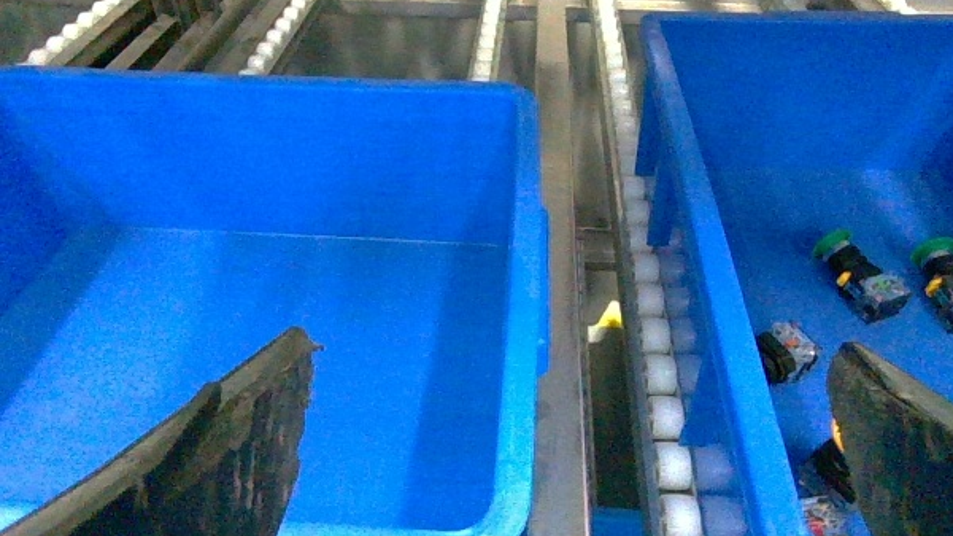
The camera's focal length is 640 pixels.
Tell me whether the empty blue crate at [320, 142] sits left of the fingers.

yes

camera to the empty blue crate at [320, 142] distance pls
Roughly is fine.

0.50 metres

